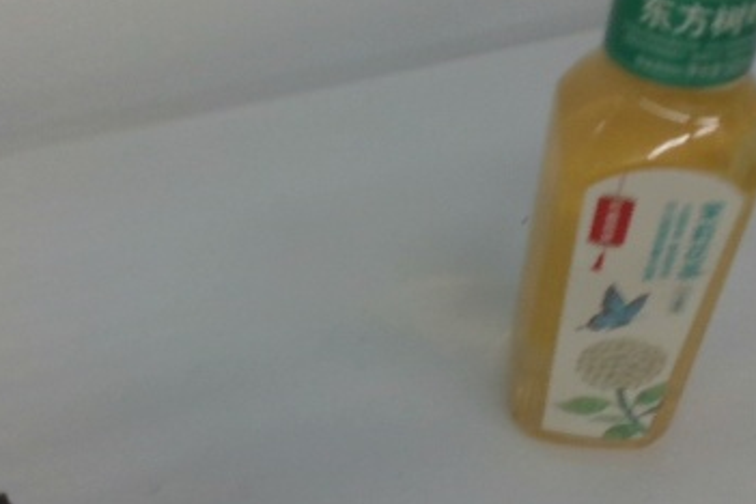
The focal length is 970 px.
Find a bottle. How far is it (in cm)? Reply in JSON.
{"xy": [658, 143], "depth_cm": 25.9}
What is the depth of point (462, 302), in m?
0.426
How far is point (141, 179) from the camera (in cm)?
49.4
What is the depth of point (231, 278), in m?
0.440
